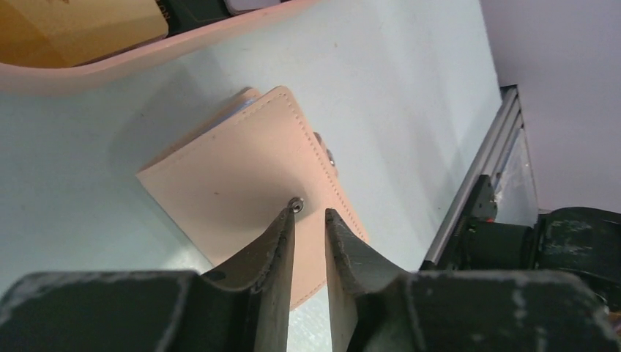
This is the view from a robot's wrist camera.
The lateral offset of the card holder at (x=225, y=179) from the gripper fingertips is 3.6 cm to the left.
